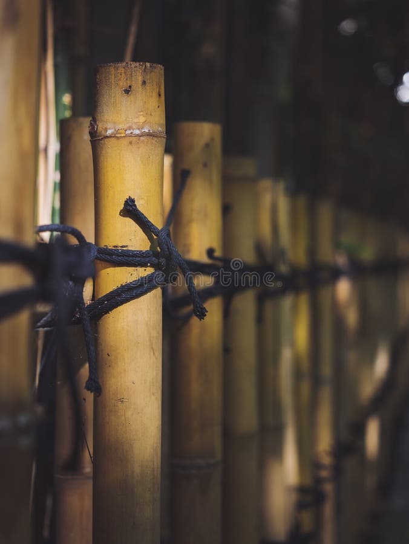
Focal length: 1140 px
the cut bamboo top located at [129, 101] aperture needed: 6.1 cm
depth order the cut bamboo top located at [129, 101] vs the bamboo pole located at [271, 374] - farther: The bamboo pole
